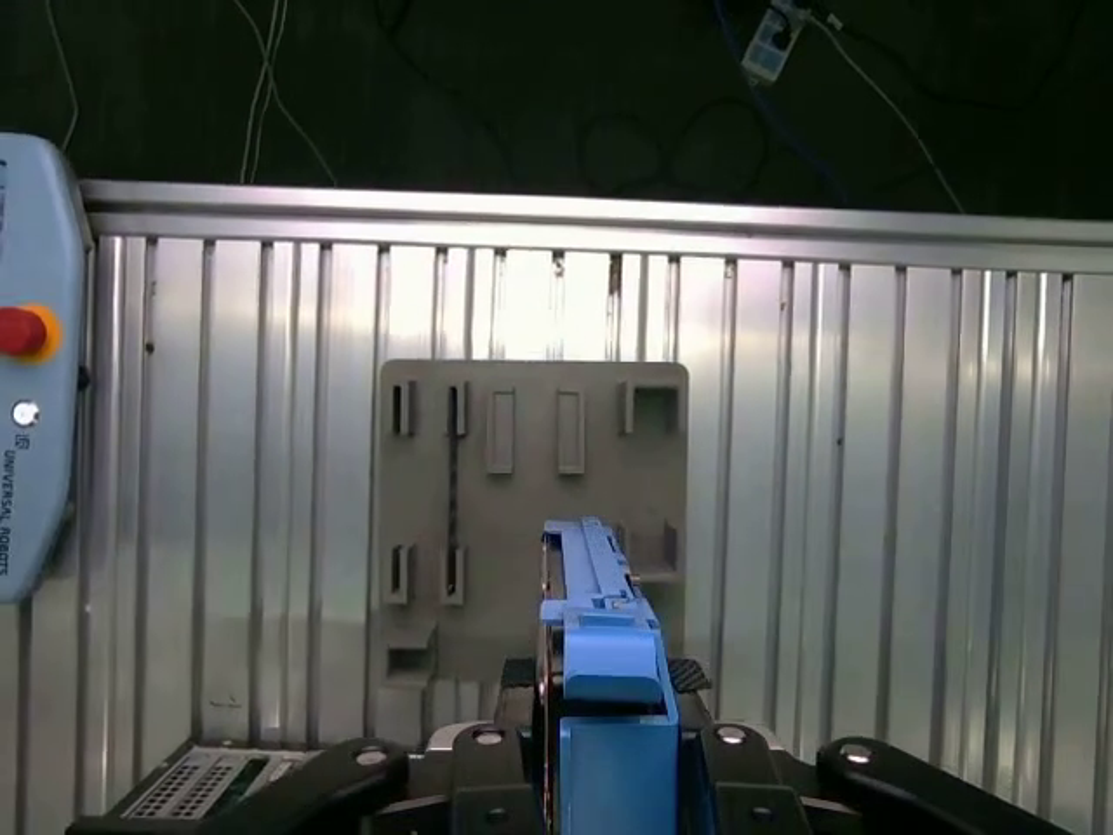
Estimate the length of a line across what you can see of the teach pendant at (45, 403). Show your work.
Physical size ~ 27.0 cm
Endpoints: (45, 141), (45, 566)
Size in the image = 566 - 141 = 425 px
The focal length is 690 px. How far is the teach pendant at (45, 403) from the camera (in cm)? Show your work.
Distance from the camera = focal length * physical size / size in the image = 690 * 27.0 / 425 = 43.8 cm
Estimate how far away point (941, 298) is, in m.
0.48
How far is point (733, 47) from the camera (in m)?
1.31
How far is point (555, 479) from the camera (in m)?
0.47
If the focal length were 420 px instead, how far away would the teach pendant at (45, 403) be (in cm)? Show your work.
Distance from the camera = focal length * physical size / size in the image = 420 * 27.0 / 425 = 26.7 cm
